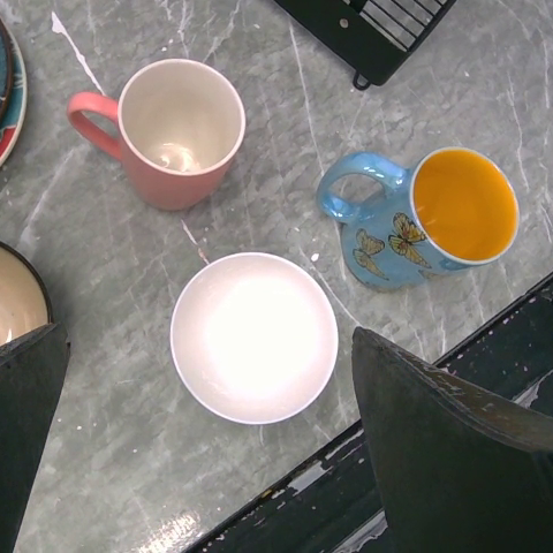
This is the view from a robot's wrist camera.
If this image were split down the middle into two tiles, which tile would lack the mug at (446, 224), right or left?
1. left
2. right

1

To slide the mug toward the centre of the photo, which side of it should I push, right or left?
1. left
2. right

2

